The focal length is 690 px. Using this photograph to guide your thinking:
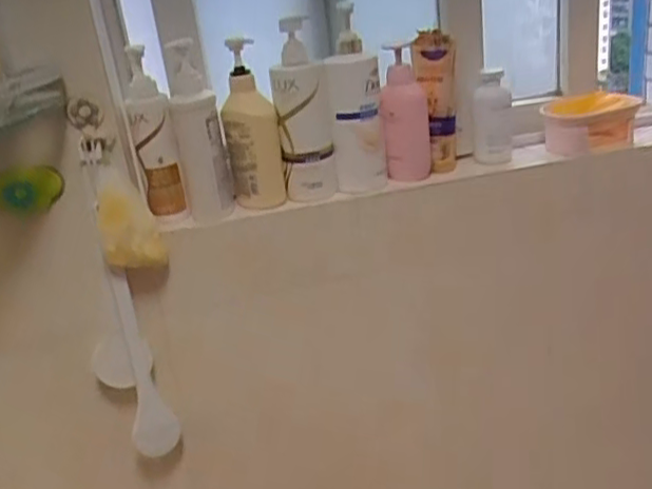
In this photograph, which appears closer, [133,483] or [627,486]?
[133,483]

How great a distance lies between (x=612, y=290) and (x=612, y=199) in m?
0.24

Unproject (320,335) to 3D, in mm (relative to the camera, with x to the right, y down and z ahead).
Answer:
(-10, 151, 1138)

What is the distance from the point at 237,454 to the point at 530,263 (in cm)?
59.4

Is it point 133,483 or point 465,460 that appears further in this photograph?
point 465,460

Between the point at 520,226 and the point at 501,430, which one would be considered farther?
the point at 501,430

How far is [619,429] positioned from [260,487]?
2.520 feet

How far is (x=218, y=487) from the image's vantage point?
1183 mm

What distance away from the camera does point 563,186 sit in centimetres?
104.0

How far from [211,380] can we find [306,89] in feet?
1.69

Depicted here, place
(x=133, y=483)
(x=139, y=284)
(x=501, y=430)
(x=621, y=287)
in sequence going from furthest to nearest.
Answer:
1. (x=501, y=430)
2. (x=621, y=287)
3. (x=133, y=483)
4. (x=139, y=284)

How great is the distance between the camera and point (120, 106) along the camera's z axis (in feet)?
2.79

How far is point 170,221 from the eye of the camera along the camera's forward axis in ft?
2.94

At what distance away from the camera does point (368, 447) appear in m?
1.36

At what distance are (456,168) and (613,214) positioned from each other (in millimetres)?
319

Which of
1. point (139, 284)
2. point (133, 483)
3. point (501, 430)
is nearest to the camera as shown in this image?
point (139, 284)

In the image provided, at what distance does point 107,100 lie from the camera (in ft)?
2.67

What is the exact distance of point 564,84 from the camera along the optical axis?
2548mm

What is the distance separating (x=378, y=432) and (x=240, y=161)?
700 millimetres

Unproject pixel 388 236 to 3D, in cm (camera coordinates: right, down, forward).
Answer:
(9.4, -1.2, 102.7)

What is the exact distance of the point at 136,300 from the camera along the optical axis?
3.113 feet

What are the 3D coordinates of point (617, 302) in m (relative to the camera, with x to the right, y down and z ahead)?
(0.544, 0.109, 1.287)

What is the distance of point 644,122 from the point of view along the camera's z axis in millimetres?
999
